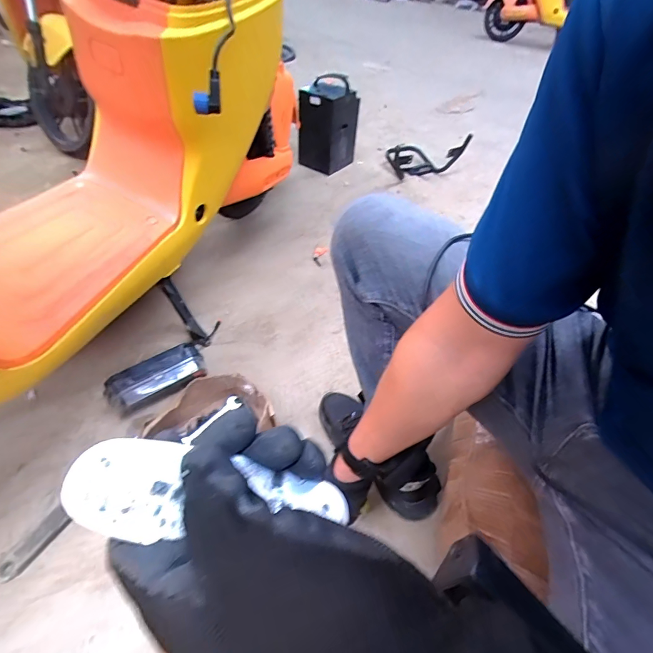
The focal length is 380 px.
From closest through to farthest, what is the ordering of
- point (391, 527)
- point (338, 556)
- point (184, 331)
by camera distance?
1. point (338, 556)
2. point (391, 527)
3. point (184, 331)

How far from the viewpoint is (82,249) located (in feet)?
2.152

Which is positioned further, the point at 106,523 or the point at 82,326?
the point at 82,326

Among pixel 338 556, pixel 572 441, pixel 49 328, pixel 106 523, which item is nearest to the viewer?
pixel 338 556

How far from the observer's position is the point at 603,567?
294mm

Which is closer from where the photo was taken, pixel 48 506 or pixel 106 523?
pixel 106 523

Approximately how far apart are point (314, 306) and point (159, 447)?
827 mm

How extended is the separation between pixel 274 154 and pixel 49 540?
37.74 inches

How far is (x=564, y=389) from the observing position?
0.374 m

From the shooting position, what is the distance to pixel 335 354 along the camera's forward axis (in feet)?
2.874

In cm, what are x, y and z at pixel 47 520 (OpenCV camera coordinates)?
(-43.2, 29.9, 58.3)

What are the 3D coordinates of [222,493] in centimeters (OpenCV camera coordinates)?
(-3.5, 5.6, 12.6)

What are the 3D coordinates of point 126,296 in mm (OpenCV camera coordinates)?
(-365, -55, 687)

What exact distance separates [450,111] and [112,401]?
2123 mm

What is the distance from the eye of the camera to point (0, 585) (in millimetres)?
537

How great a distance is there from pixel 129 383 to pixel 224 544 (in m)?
0.705

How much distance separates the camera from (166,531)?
0.147 m

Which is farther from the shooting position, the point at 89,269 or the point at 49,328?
the point at 89,269

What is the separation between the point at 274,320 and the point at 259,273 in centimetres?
19.0

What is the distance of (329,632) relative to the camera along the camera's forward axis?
108 mm

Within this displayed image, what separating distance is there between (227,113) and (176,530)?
29.66 inches

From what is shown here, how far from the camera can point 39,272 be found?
2.032ft

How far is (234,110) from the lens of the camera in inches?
28.59
